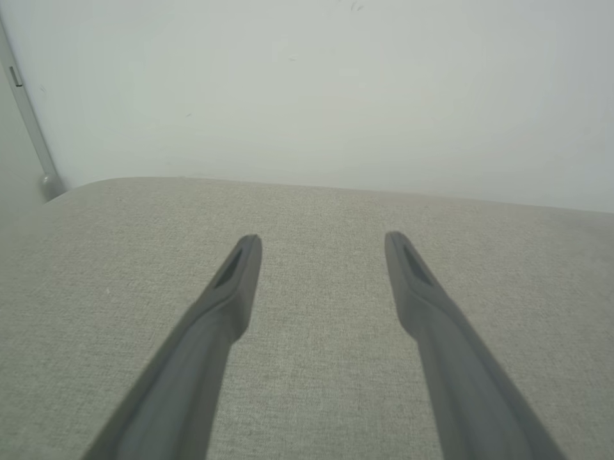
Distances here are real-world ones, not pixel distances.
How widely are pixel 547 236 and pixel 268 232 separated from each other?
0.35m

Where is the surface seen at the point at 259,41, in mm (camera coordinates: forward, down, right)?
(566, -345, -87)

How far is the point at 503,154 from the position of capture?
2.021 feet

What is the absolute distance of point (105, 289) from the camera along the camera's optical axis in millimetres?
284

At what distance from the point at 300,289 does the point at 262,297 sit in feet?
0.11

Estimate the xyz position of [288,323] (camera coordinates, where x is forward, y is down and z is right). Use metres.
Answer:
(0.254, 0.074, -0.015)

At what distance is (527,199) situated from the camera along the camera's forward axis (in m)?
0.66

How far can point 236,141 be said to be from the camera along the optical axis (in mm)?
682

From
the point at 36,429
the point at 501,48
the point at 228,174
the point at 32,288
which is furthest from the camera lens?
the point at 228,174

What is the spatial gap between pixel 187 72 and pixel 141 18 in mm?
114

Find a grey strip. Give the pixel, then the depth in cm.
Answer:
(25,108), 68.3 cm

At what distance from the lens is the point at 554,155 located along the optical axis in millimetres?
601

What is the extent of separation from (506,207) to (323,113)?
0.38 m

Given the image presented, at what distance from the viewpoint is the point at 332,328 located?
0.25 m

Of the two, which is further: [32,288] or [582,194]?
[582,194]

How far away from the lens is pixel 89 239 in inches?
13.73

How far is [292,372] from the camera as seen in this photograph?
22.0 centimetres

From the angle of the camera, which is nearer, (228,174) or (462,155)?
(462,155)
